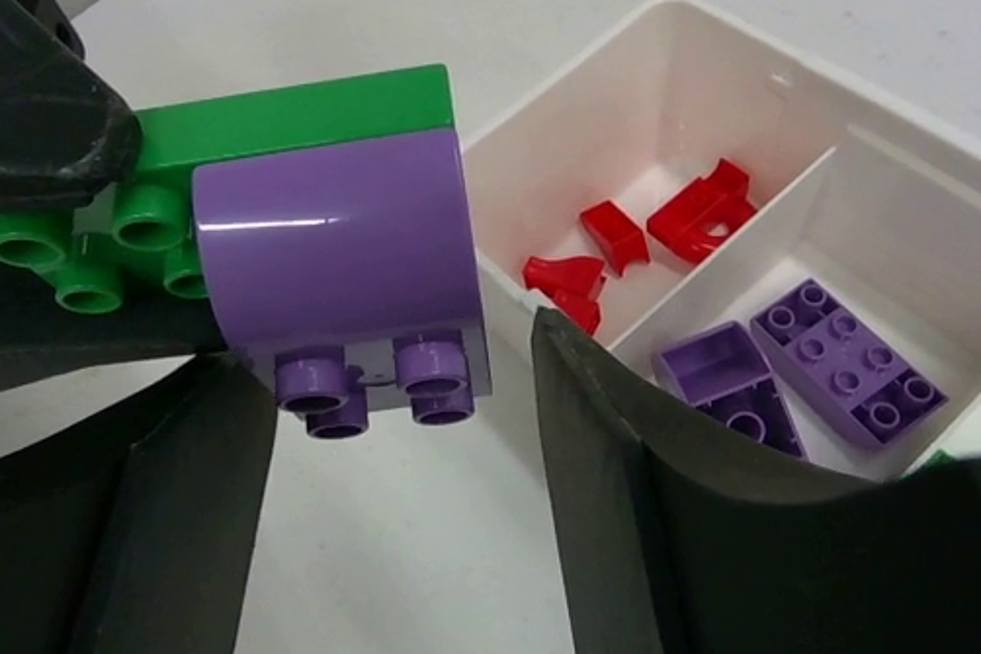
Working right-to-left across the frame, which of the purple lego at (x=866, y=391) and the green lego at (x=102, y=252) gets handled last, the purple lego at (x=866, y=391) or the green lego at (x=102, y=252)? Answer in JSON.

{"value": "the green lego"}

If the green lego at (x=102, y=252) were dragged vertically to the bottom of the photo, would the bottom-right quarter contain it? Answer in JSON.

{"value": "no"}

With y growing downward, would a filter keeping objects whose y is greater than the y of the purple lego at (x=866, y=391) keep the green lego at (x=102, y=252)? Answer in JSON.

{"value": "no"}

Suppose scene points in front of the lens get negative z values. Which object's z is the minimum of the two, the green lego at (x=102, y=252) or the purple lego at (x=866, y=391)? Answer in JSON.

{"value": "the purple lego"}

